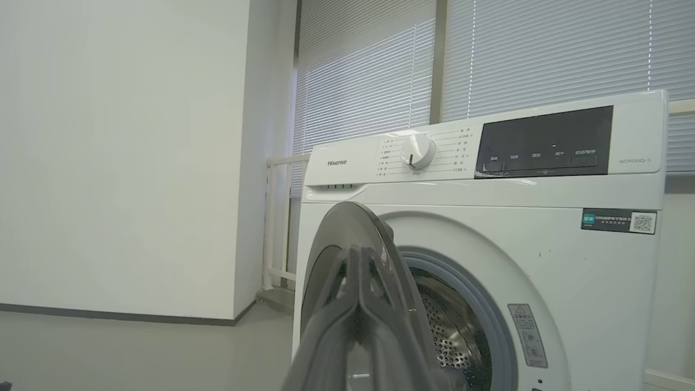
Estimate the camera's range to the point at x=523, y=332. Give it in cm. Somewhere near 36.3 cm.
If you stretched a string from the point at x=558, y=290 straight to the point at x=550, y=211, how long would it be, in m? ~0.087 m
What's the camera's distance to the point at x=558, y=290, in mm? Maybe 338 mm.
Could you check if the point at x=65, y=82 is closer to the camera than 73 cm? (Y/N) N.
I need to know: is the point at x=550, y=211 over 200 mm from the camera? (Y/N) Y.
